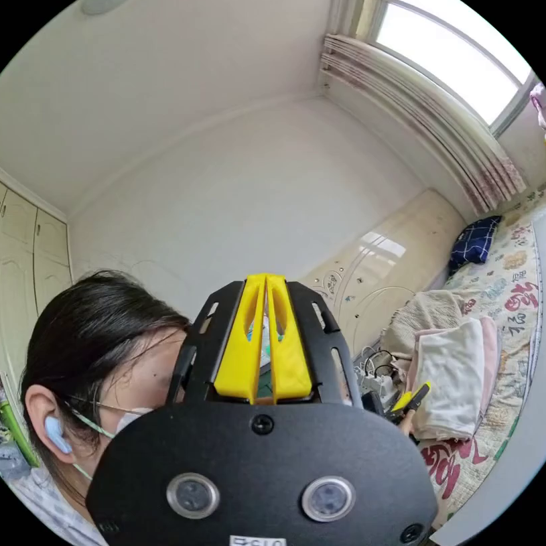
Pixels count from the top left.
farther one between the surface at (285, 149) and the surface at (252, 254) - The surface at (285, 149).
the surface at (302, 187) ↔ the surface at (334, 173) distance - 0.54 meters.
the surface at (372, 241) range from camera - 1.95 meters.
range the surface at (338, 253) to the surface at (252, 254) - 0.91 meters.
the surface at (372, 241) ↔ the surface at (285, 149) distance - 1.59 meters.
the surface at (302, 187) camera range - 2.07 meters.
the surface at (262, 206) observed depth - 1.97 meters.
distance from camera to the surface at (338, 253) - 1.94 meters.
